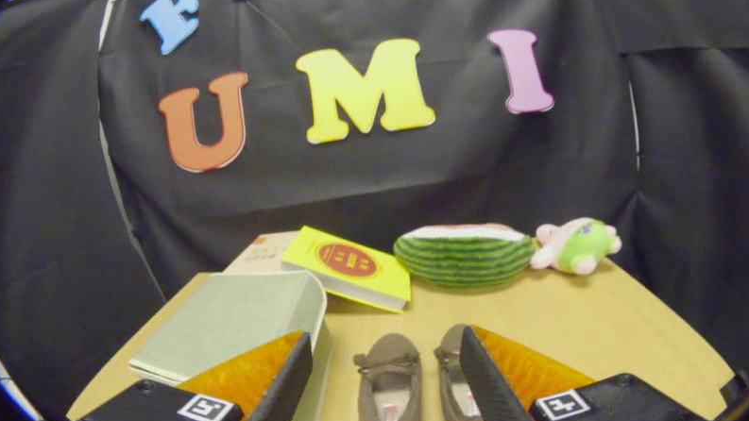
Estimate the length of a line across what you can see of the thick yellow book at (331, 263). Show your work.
Real size: about 27.0 cm
Opposite edges: (286, 248), (410, 290)
Apparent size = sqrt((410 - 286)^2 + (290 - 248)^2) = 131 px
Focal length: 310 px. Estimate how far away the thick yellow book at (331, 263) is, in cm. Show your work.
Depth = focal length * real size / apparent size = 310 * 27.0 / 131 = 63.9 cm
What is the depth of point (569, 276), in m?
0.58
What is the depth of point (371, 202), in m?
0.85
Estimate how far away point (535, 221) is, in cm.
84.9
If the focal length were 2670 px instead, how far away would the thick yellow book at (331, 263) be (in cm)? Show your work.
Depth = focal length * real size / apparent size = 2670 * 27.0 / 131 = 550.3 cm
